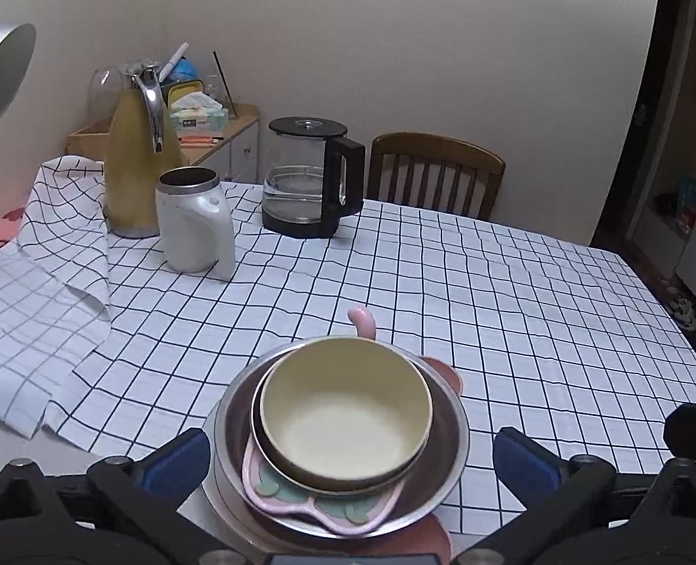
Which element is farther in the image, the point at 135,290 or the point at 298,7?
the point at 298,7

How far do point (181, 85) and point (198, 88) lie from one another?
0.07 meters

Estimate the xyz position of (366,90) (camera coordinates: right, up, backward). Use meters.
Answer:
(0.061, 0.649, -1.388)

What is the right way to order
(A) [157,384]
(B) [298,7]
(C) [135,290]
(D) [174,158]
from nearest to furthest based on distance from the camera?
(A) [157,384] → (C) [135,290] → (D) [174,158] → (B) [298,7]

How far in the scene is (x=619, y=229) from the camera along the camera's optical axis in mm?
3111

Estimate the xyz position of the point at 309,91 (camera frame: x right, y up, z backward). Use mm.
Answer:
(-130, 656, -1404)

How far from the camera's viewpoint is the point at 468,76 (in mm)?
1326

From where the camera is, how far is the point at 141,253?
2.135ft

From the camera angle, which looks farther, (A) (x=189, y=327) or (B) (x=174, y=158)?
(B) (x=174, y=158)

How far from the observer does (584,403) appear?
18.85 inches

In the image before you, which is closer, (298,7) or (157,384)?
(157,384)

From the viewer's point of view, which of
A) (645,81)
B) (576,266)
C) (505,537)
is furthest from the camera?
(645,81)

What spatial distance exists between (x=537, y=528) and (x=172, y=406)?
414 millimetres

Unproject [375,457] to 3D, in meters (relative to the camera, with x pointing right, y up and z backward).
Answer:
(0.019, -0.119, -0.283)

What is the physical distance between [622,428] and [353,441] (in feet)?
1.22

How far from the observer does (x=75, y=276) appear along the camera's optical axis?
530mm

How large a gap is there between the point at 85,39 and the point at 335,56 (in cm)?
79.4

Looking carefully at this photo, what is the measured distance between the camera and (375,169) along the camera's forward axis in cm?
145.3

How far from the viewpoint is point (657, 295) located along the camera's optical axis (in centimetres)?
236.7

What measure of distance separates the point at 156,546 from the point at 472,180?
5.124ft

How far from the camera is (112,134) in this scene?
2.014ft

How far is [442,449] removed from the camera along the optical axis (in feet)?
0.95

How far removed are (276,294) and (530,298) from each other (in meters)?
0.40
